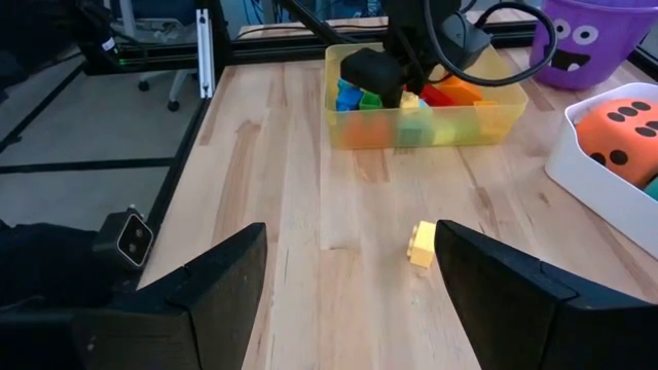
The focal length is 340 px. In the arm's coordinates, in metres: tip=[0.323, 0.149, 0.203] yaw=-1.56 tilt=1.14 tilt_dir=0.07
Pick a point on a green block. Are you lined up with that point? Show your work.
Green block: pixel (373, 104)
Going straight down, the gripper lands: below the image
Offset right in the image ≈ 0.032 m
Offset up in the image ≈ 0.333 m
Image right, in the arm's axes = (cos(yaw), sin(yaw)) = (cos(-1.56), sin(-1.56)) = (0.011, -1.000)
Image up, in the arm's axes = (-sin(yaw), cos(yaw)) = (1.000, 0.011)
Move = offset right × image right + offset up × image up = 0.032 × (0.011, -1.000) + 0.333 × (1.000, 0.011) = (0.333, -0.028) m
Target = tip + move = (0.323, 0.149) + (0.333, -0.028) = (0.656, 0.121) m
Distance to move = √(0.333² + (-0.028)²) = 0.334 m
Lined up (within 0.02 m)? 0.334 ≥ 0.02, so no
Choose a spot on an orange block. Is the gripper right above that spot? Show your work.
Orange block: pixel (465, 94)
Going straight down, the gripper lands: below the image
Offset right in the image ≈ 0.168 m
Offset up in the image ≈ 0.372 m
Image right, in the arm's axes = (cos(yaw), sin(yaw)) = (cos(-1.56), sin(-1.56)) = (0.011, -1.000)
Image up, in the arm's axes = (-sin(yaw), cos(yaw)) = (1.000, 0.011)
Move = offset right × image right + offset up × image up = 0.168 × (0.011, -1.000) + 0.372 × (1.000, 0.011) = (0.374, -0.164) m
Target = tip + move = (0.323, 0.149) + (0.374, -0.164) = (0.697, -0.015) m
Distance to move = √(0.374² + (-0.164)²) = 0.408 m
Lined up (within 0.02 m)? 0.408 ≥ 0.02, so no
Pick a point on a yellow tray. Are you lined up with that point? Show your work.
Yellow tray: pixel (469, 124)
Going straight down, the gripper lands: below the image
Offset right in the image ≈ 0.149 m
Offset up in the image ≈ 0.289 m
Image right, in the arm's axes = (cos(yaw), sin(yaw)) = (cos(-1.56), sin(-1.56)) = (0.011, -1.000)
Image up, in the arm's axes = (-sin(yaw), cos(yaw)) = (1.000, 0.011)
Move = offset right × image right + offset up × image up = 0.149 × (0.011, -1.000) + 0.289 × (1.000, 0.011) = (0.291, -0.146) m
Target = tip + move = (0.323, 0.149) + (0.291, -0.146) = (0.614, 0.003) m
Distance to move = √(0.291² + (-0.146)²) = 0.326 m
Lined up (within 0.02 m)? 0.326 ≥ 0.02, so no
